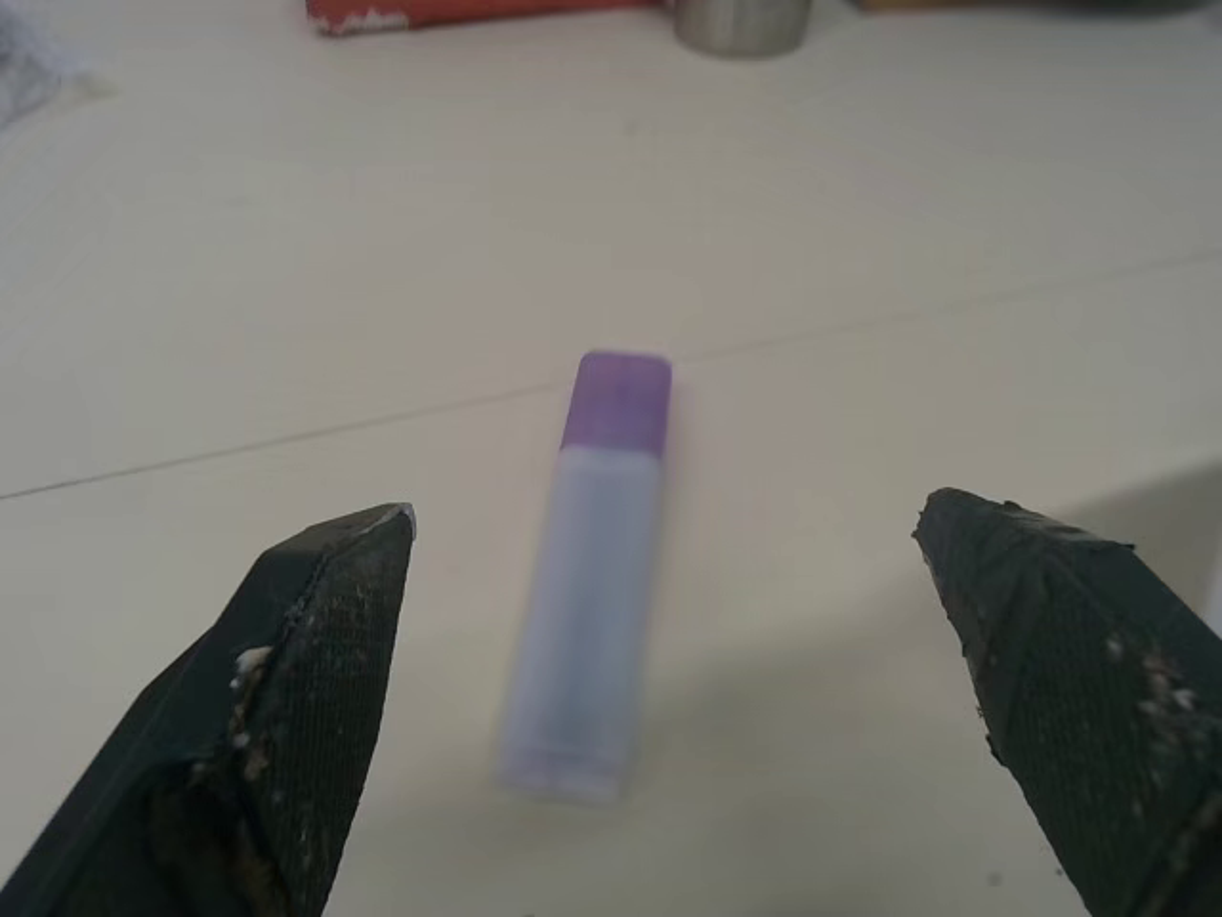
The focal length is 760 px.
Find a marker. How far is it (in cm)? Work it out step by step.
Location: (592, 574)
Edges: (537, 564), (652, 583)
Size in the image = √((652 - 537)² + (583 - 564)²) = 117 px
Physical size ≈ 2.9 cm
Depth = focal length · physical size / size in the image = 760 · 2.9 / 117 = 18.8 cm
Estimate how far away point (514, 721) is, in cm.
16.3
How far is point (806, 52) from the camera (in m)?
0.411
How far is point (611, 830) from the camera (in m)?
0.147
